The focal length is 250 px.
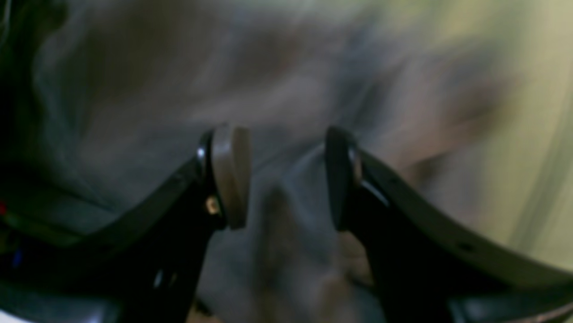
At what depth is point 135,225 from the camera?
6.2 centimetres

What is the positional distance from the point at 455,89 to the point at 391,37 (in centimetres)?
5.1

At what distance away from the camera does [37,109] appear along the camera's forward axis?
138 mm

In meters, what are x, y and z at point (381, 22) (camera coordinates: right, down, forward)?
(0.057, -0.084, 0.148)

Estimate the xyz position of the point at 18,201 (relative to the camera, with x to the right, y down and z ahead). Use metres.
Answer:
(-0.155, 0.023, 0.139)

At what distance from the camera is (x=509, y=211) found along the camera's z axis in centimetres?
15.5

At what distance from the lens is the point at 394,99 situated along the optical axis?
15.0cm

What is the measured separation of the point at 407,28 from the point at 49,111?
8.45 inches

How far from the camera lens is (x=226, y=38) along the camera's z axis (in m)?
0.15

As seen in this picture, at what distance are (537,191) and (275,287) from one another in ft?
0.58

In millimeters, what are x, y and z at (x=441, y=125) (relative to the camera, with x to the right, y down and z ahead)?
(95, -22, 150)

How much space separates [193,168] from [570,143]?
0.731 feet

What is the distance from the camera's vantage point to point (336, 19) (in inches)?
5.85

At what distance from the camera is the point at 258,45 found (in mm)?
150

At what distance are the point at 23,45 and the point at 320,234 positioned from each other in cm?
20.8

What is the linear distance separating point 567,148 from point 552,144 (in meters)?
0.01

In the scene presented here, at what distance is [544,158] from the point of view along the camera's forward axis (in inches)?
6.02

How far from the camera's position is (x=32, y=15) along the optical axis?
0.486 ft
